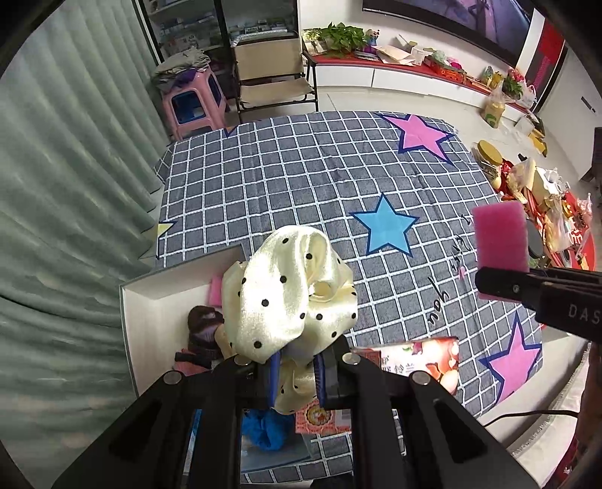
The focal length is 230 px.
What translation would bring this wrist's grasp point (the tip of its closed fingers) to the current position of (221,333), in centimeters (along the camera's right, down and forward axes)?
(-9.3, 6.1, 13.8)

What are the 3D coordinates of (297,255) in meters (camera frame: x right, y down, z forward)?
(0.001, 0.000, 0.085)

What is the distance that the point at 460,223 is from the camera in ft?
1.280

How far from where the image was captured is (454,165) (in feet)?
1.453

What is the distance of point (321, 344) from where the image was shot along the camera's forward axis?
0.085m

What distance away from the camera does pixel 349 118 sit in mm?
489

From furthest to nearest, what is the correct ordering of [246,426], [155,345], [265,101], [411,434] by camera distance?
[265,101] → [155,345] → [246,426] → [411,434]

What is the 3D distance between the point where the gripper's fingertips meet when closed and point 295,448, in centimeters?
22.8

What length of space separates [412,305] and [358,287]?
10.0 centimetres

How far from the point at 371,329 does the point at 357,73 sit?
176.8 centimetres

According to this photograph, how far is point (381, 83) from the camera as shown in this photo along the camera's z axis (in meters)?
1.331

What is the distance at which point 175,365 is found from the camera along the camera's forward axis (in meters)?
0.271

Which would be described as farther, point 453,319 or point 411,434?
point 453,319

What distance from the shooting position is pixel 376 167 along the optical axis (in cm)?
44.3

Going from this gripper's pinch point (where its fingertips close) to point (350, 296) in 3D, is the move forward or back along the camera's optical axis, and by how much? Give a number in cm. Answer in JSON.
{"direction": "back", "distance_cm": 3.6}

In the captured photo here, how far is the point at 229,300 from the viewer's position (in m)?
0.087

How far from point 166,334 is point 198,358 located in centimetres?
9.6

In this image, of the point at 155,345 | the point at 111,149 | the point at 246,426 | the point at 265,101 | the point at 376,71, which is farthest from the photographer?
the point at 376,71

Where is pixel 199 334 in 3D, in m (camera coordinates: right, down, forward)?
(-0.127, 0.103, 0.277)

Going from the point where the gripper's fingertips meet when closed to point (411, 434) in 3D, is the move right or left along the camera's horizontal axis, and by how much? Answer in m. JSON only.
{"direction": "right", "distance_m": 0.035}

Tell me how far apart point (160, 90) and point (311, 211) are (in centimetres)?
138.3

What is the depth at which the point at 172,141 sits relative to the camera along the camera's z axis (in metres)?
1.301

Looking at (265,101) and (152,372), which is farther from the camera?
(265,101)

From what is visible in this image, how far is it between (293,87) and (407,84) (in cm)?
103.3

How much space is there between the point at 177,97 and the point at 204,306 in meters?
1.314

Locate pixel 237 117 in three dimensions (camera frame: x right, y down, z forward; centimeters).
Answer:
(-39.7, -94.9, 134.0)

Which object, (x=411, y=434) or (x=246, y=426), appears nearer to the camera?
(x=411, y=434)
